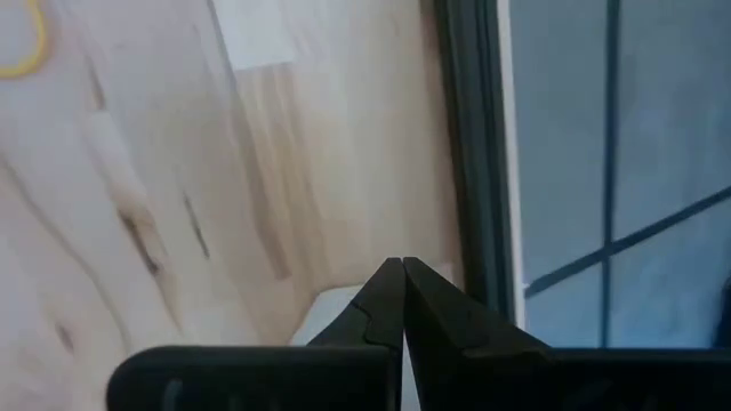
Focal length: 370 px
- From where this photo was taken, how far away is the point at 439,267? No need to be exact. Spell it out.
- two hundred six millimetres
- From where this photo was taken, how far away is the point at 374,215? No need to be exact. Spell it out.
- one hundred eighty-two millimetres
- From where this photo was taken, how far away is the point at 90,156? No need to be exact. Spell it out.
- one hundred twenty-nine millimetres
